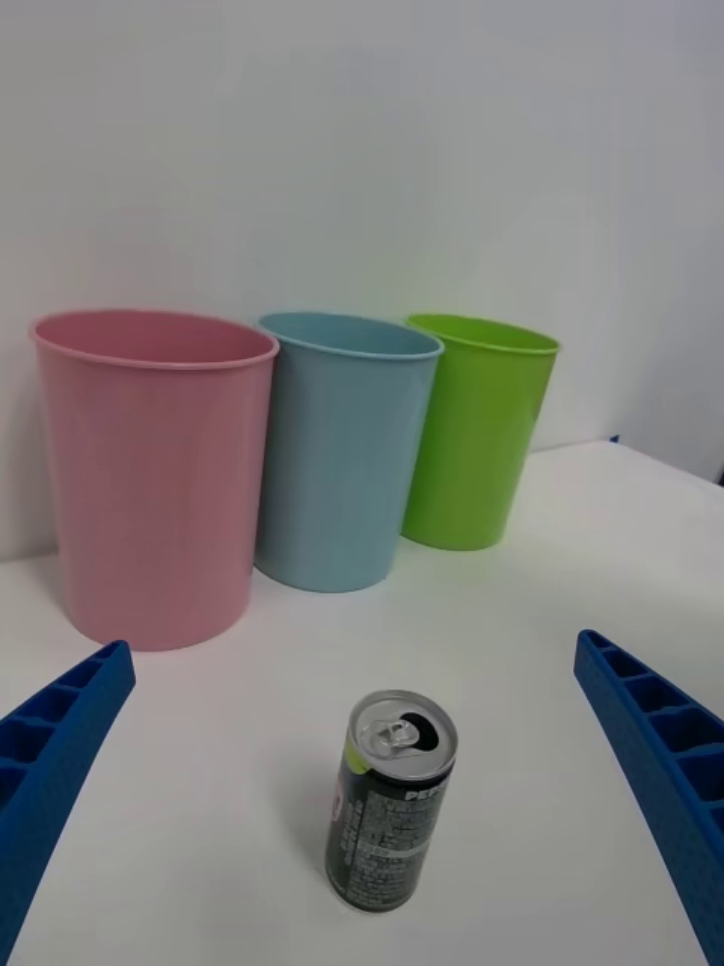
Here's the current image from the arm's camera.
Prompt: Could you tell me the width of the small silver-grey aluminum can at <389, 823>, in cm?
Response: 5 cm

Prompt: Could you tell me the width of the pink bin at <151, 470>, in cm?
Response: 14 cm

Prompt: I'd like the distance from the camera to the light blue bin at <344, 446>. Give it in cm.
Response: 48 cm

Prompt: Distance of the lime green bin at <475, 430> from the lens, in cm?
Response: 58 cm

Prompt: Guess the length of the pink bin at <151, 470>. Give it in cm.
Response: 27 cm

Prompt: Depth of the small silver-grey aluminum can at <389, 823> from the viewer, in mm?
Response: 269 mm

